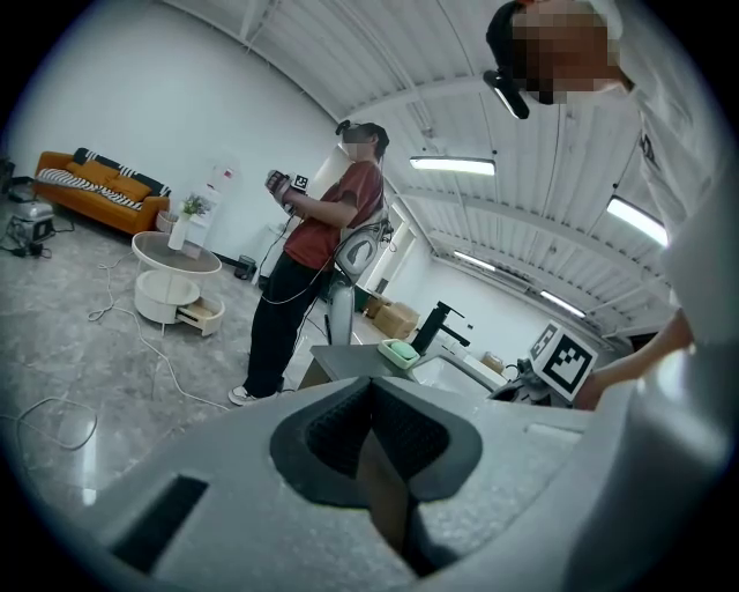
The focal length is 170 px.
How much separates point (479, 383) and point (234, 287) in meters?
2.43

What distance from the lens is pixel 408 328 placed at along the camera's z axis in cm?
370.2

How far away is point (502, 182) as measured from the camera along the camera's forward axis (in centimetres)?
184.7

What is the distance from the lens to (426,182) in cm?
293.8

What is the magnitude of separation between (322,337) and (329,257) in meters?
1.56

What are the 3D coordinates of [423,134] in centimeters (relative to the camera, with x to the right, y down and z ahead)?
(60.9, -181.8, 156.3)

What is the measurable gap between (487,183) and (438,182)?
94.2 cm

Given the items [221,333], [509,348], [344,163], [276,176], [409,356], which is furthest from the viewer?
[509,348]

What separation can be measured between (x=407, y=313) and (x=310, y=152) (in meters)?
3.53

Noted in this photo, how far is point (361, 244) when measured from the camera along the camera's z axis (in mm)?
726

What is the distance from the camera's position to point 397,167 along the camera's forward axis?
2.95 m

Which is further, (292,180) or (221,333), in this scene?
(221,333)

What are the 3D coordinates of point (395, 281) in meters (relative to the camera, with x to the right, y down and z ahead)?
(0.743, -0.300, 5.124)

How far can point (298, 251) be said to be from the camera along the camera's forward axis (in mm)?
671

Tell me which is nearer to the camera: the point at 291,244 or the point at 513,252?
the point at 291,244

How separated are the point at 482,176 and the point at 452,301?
3.64m

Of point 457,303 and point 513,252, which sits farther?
point 457,303

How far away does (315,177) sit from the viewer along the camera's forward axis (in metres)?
2.51

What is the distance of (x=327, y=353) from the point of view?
272mm

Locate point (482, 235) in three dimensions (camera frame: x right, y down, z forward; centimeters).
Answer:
(254.4, -128.5, 347.5)

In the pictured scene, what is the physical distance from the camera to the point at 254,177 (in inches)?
74.92

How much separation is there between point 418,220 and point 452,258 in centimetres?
160.0

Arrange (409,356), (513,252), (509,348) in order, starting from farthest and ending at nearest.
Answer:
1. (509,348)
2. (513,252)
3. (409,356)
